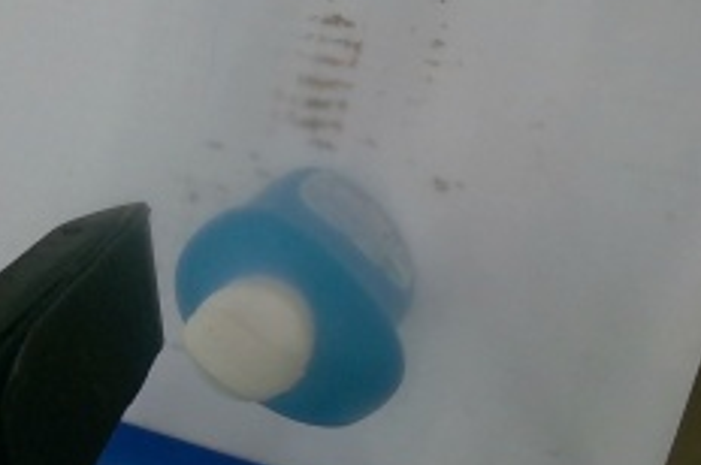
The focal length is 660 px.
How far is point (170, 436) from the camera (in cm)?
38.2
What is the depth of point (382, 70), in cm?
35.2
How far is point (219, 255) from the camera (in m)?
0.20
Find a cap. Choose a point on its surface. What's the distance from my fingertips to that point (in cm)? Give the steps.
Where the fingertips would meet: at (431, 231), depth ≈ 11.4 cm
Cap: at (249, 339), depth ≈ 17.1 cm
Ahead = object depth − fingertip depth = 17.1 − 11.4 = 5.7 cm
Right of the fingertips ≈ -4.2 cm
Down from the fingertips ≈ 3.2 cm
Total distance = √(ahead² + right² + down²) = √(5.7² + (-4.2)² + 3.2²) = 7.8 cm
